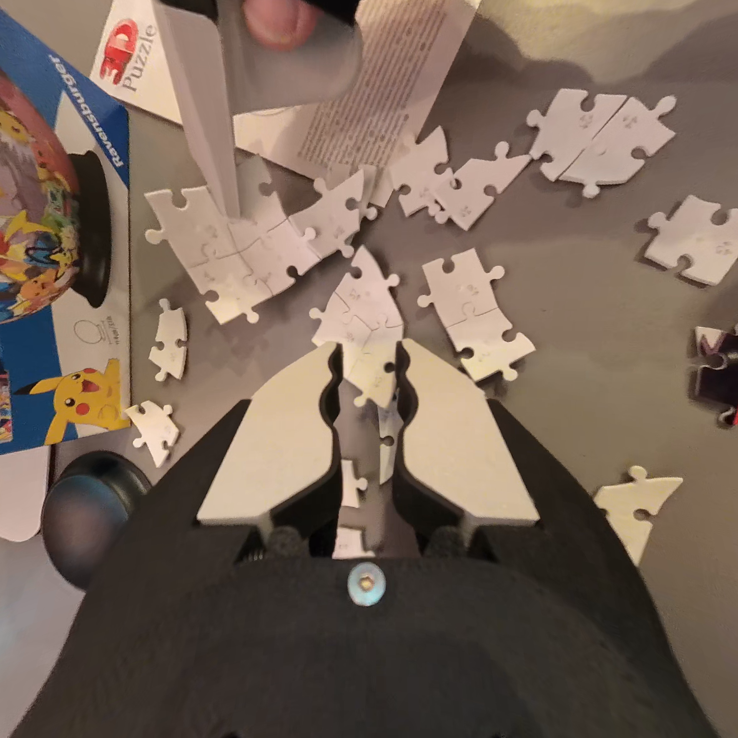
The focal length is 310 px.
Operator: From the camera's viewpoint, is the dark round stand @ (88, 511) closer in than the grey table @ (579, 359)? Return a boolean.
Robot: False
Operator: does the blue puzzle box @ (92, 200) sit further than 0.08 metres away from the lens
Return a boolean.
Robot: True
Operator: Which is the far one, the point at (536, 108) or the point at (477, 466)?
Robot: point at (536, 108)
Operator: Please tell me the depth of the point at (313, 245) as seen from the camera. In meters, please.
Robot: 0.146
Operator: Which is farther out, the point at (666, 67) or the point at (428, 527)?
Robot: point at (666, 67)
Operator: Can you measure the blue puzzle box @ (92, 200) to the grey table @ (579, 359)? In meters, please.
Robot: 0.257
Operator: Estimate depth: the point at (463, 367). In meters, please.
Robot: 0.143
